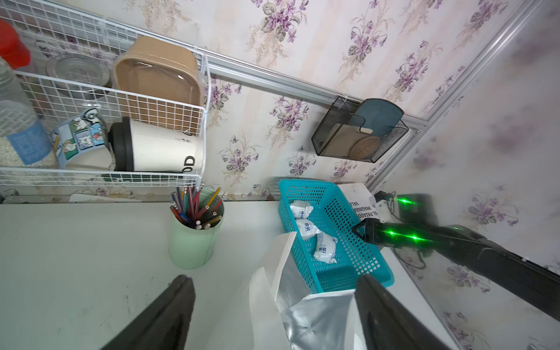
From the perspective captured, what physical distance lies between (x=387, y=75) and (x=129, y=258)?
0.809 m

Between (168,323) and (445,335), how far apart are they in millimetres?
865

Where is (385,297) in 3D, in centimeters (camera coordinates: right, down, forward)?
(4.2, 4.5, 7.5)

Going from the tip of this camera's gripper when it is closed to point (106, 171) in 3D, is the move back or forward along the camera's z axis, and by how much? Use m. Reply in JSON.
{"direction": "forward", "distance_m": 0.187}

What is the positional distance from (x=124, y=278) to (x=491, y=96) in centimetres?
111.3

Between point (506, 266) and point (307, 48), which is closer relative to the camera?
point (506, 266)

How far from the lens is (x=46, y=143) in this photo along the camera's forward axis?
10.25 inches

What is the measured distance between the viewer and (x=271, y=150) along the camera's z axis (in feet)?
2.068

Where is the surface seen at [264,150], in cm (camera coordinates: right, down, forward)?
(-3.9, -6.5, 62.1)

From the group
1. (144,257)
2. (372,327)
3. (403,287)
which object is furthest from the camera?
(403,287)

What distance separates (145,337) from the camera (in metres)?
0.062

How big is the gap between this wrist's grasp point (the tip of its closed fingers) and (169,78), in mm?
322

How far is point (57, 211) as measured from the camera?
0.446 meters

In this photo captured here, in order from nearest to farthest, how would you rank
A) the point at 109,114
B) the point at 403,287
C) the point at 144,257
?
the point at 109,114 < the point at 144,257 < the point at 403,287

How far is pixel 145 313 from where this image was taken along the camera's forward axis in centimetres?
7.0

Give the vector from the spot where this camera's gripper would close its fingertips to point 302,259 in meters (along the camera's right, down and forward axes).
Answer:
(0.067, 0.160, 0.413)

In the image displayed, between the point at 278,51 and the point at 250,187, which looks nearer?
the point at 278,51

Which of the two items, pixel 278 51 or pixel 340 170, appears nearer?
pixel 278 51

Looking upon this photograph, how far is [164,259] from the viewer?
0.458 meters

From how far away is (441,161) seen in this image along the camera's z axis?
2.410 feet

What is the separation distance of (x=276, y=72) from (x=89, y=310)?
0.565 m

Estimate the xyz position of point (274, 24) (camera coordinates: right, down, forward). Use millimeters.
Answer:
(-4, -286, 407)

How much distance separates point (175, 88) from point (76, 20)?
0.156m

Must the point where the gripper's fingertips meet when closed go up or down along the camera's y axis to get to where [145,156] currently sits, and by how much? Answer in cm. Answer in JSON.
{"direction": "up", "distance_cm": 7.3}

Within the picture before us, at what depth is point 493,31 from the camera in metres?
0.591

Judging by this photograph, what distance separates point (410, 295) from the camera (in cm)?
65.3

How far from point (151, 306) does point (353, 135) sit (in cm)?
57.3
